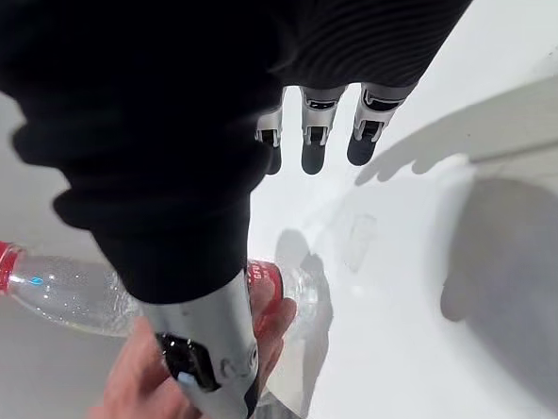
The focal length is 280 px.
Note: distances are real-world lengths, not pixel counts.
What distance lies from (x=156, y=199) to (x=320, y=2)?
45 millimetres

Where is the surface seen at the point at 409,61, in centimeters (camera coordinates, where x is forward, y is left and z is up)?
(7.4, -3.3, 3.8)

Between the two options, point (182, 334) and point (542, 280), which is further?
point (542, 280)

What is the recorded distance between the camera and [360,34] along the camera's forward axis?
2.45 inches

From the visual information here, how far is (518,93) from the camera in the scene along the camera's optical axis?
11.2cm

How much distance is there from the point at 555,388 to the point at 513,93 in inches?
4.13

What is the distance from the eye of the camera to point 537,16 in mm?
112

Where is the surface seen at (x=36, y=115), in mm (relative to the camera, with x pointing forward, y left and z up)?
(42, 36, 14)

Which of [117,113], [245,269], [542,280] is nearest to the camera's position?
[117,113]

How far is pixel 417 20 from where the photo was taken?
5.9 centimetres

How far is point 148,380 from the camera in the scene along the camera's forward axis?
0.14 m

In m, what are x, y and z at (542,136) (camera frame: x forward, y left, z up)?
(0.101, -0.093, 0.026)

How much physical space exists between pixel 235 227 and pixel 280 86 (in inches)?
1.16

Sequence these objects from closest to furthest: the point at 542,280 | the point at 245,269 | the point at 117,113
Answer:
the point at 117,113
the point at 245,269
the point at 542,280

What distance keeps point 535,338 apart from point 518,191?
5.0cm

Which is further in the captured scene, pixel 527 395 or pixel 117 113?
pixel 527 395

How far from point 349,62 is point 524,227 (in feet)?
0.28

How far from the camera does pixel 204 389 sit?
0.07 metres

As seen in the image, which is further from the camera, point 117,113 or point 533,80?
point 533,80

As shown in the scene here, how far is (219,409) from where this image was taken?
0.244 ft

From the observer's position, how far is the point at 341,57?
2.74 inches

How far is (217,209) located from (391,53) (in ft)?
0.18

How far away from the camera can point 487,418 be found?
0.09 metres
